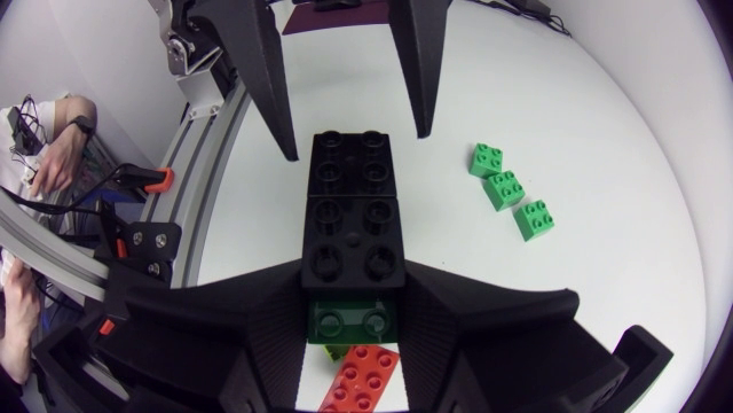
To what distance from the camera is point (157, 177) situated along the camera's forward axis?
8.85 inches

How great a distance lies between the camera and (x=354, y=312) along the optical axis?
0.270ft

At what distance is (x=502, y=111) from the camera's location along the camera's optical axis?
313mm

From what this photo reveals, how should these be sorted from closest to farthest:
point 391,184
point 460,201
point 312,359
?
point 391,184, point 312,359, point 460,201

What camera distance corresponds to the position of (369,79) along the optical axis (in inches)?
14.27

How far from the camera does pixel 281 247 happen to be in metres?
0.234

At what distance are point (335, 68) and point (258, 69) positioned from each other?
340 mm

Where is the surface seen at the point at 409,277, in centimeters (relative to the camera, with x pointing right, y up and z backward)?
(1.5, -2.4, -7.3)

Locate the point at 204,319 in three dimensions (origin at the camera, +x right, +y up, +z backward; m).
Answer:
(-0.026, -0.021, -0.035)

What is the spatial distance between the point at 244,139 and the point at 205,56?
126mm

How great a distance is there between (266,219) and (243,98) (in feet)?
0.663

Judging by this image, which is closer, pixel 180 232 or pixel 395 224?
pixel 395 224

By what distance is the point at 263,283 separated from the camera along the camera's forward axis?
0.198 feet

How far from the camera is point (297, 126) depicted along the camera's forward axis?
1.042 ft

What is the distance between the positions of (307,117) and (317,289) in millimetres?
286

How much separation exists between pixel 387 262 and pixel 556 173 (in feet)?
0.981

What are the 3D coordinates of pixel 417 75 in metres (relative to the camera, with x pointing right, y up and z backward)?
(0.023, 0.045, -0.092)

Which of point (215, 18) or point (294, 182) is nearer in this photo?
point (215, 18)

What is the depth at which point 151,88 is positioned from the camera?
97.5 cm

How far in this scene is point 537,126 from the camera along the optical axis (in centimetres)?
29.6

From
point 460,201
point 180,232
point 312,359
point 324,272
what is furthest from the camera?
point 460,201

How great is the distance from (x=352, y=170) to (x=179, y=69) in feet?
0.983

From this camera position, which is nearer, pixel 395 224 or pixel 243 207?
pixel 395 224
